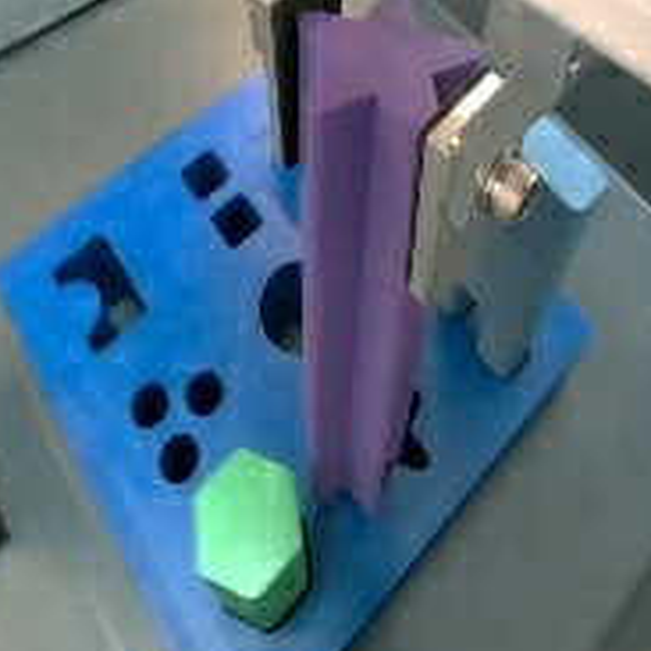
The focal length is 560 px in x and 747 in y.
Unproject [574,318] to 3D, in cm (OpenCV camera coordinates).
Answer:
(13.1, -0.3, 28.8)

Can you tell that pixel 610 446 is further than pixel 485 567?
Yes

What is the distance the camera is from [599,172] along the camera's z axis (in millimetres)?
194

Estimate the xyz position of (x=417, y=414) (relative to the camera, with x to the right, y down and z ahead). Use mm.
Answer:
(45, 32, 269)

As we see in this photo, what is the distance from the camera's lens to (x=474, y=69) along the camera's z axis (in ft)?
0.399

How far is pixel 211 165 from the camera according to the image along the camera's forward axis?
336 mm

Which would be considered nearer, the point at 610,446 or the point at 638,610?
the point at 638,610

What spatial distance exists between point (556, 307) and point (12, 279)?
0.290m

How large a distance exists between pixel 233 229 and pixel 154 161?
5.5 cm

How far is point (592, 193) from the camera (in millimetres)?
190

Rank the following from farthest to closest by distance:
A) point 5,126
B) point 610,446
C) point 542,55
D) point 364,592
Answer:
point 5,126, point 610,446, point 364,592, point 542,55

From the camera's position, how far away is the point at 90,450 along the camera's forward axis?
262 mm

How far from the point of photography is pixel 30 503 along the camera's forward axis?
0.304 m

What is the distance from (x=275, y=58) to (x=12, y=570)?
0.260m

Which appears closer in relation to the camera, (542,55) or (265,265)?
(542,55)

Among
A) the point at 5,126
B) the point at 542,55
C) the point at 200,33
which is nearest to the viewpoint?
the point at 542,55

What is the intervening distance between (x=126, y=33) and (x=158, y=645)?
346 mm

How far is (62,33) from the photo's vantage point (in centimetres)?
44.3

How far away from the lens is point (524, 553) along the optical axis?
291 millimetres

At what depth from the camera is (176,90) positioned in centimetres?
41.8

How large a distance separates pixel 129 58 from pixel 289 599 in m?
0.344

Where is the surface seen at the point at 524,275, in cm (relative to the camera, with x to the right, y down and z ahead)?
(8.1, -1.5, 22.4)

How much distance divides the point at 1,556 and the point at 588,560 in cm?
30.7
